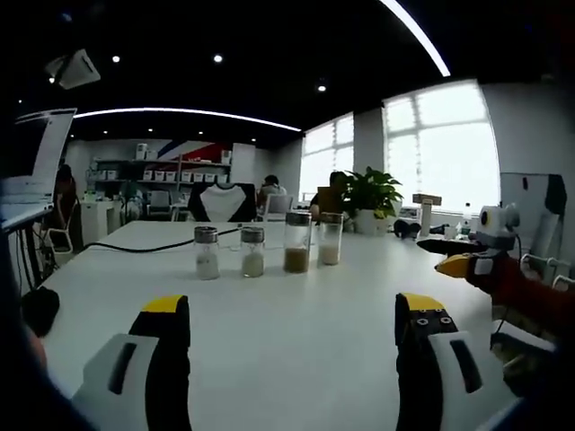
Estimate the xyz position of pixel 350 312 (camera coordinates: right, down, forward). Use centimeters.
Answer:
(7.9, 13.4, 22.8)

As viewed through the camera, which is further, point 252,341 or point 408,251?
point 408,251

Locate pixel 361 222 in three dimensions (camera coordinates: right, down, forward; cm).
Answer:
(35.1, 3.7, 93.7)

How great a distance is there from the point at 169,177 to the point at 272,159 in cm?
303.8

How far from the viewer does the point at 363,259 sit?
1.611 feet

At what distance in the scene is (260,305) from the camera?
0.238m

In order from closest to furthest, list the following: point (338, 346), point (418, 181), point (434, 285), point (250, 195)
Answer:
point (338, 346)
point (434, 285)
point (250, 195)
point (418, 181)

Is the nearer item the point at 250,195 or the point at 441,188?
the point at 250,195

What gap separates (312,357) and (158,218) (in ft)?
13.453

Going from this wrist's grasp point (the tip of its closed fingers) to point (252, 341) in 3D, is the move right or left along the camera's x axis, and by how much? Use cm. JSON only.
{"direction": "left", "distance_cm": 4.1}

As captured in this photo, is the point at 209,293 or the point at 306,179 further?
the point at 306,179

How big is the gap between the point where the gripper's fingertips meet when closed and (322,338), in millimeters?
102

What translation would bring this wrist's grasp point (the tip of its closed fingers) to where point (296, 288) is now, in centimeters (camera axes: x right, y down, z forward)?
(0.8, 7.3, 17.7)

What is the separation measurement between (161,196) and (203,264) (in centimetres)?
422.9

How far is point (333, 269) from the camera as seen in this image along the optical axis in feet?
1.314

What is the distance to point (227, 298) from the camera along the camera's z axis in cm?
24.4

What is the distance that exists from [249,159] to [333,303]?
531.8cm

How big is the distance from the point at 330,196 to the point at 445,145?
1919 millimetres

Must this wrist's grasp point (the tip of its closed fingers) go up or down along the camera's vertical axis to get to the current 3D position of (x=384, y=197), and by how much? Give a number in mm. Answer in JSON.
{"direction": "up", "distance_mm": 144}

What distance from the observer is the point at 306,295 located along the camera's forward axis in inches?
10.89

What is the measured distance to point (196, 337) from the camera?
0.483 feet

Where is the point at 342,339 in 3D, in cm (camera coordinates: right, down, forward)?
(5.3, 13.6, 16.9)

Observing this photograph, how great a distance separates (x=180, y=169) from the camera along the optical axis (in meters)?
3.985

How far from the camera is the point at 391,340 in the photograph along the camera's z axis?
0.156 m

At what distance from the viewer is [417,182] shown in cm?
208.6

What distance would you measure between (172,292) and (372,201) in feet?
3.064

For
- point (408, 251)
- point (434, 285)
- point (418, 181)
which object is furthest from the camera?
point (418, 181)
